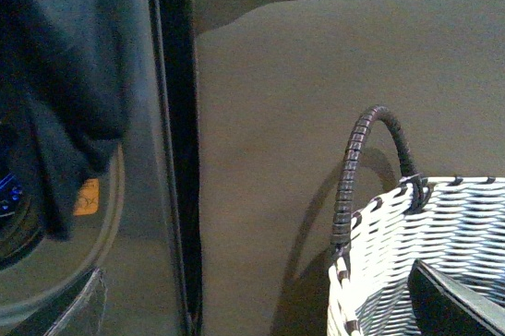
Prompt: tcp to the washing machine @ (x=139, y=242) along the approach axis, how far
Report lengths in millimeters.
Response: Roughly 215 millimeters.

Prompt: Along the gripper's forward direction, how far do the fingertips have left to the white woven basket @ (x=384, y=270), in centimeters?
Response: Roughly 15.9 centimeters.

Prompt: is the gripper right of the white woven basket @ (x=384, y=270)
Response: No.

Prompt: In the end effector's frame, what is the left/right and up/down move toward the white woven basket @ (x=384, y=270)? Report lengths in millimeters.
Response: Right by 133 millimeters, down by 144 millimeters.

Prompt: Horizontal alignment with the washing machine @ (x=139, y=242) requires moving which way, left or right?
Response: Left.

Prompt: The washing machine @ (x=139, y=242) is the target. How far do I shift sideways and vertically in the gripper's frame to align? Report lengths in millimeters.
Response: Left by 87 millimeters, down by 159 millimeters.

